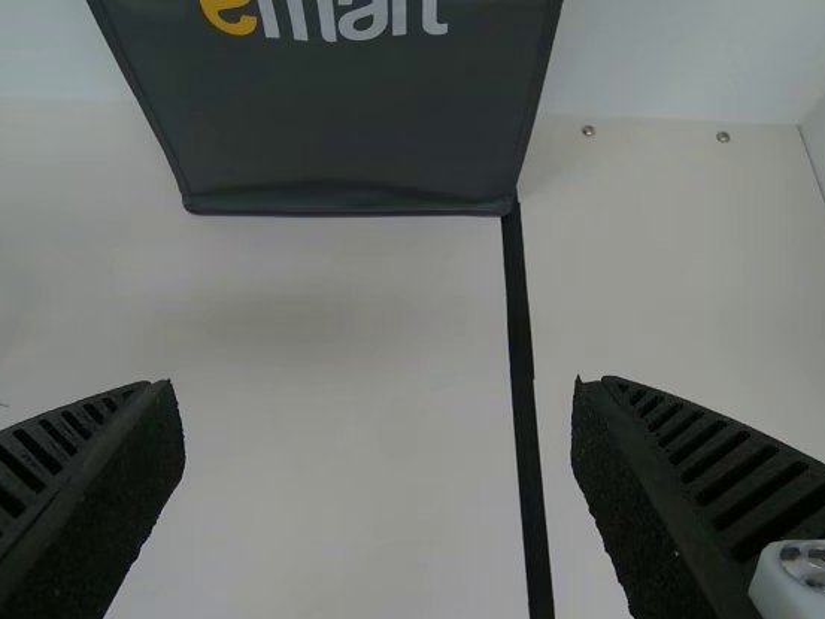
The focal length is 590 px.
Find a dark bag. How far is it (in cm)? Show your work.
Position in the image: (290, 108)
Edge pixels: (142, 107), (536, 107)
Size in pixels = 536 - 142 = 394 px
True size ≈ 28.8 cm
Distance = focal length * true size / size in pixels = 590 * 28.8 / 394 = 43.1 cm
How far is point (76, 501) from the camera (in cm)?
7.9
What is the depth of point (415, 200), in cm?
51.7
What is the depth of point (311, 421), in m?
0.446
